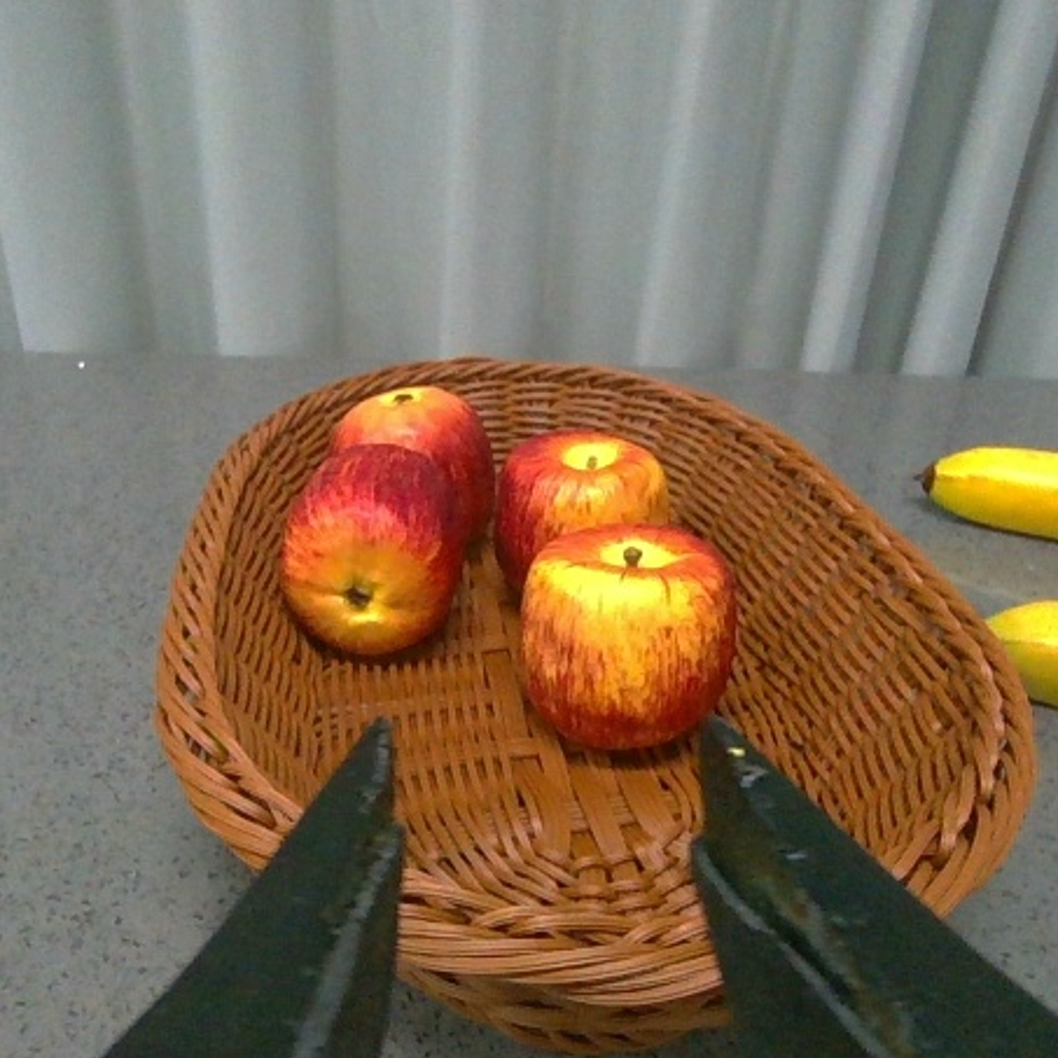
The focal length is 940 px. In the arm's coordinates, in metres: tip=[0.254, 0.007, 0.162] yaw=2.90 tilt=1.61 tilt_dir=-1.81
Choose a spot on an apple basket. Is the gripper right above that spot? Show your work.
Apple basket: pixel (844, 666)
Going straight down, the gripper lands: below the image
Gap right in the image ≈ 0.122 m
Gap up in the image ≈ 0.164 m
Image right, in the arm's axes = (cos(yaw), sin(yaw)) = (cos(2.90), sin(2.90)) = (-0.971, 0.239)
Image up, in the arm's axes = (-sin(yaw), cos(yaw)) = (-0.239, -0.971)
Move = gap right × image right + gap up × image up = 0.122 × (-0.971, 0.239) + 0.164 × (-0.239, -0.971) = (-0.158, -0.130) m
Goal = tip + move = (0.254, 0.007) + (-0.158, -0.130) = (0.096, -0.123) m
Length of the move = √((-0.158)² + (-0.130)²) = 0.205 m
Lined up (within 0.02 m)? 0.205 ≥ 0.02, so no
